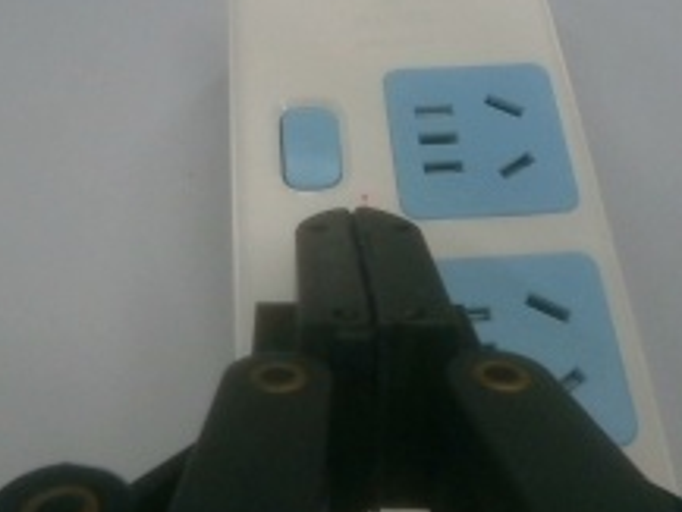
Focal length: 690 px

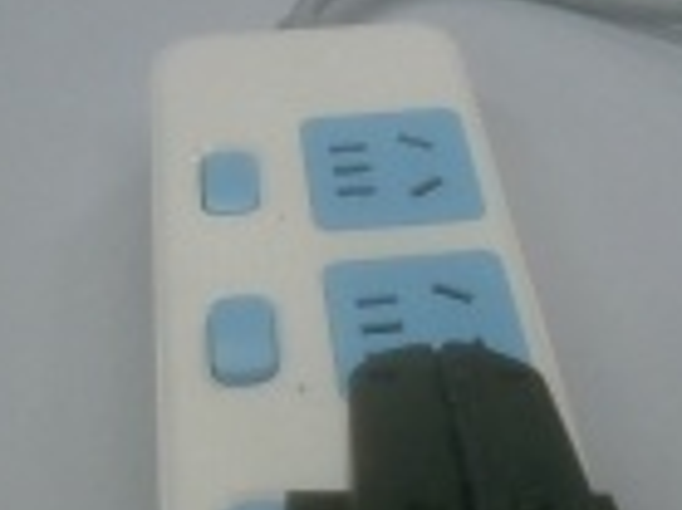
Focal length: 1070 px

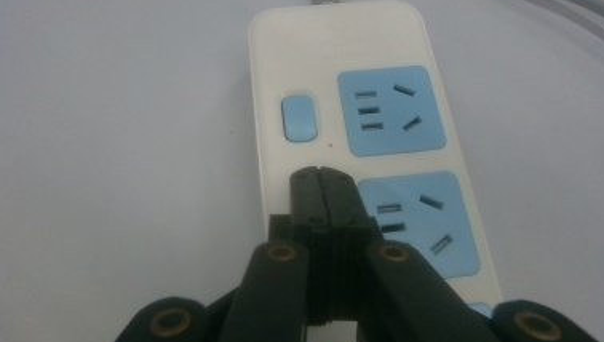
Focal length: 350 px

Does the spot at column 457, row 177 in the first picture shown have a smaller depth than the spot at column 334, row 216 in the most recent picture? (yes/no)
No
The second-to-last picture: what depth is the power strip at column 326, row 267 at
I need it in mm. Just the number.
203
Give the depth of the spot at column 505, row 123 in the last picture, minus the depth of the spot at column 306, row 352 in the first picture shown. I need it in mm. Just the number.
85
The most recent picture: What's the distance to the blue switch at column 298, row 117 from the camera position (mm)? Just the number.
125
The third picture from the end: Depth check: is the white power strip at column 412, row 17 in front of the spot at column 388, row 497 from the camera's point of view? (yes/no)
No
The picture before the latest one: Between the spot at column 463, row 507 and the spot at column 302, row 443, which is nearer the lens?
spot at column 463, row 507
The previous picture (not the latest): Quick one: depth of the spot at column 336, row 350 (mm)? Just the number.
190
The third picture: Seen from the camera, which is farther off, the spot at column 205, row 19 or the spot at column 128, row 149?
spot at column 205, row 19
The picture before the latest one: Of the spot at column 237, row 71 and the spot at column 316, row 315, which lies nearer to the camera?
spot at column 316, row 315
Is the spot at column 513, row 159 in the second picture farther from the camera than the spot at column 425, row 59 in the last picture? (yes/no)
Yes
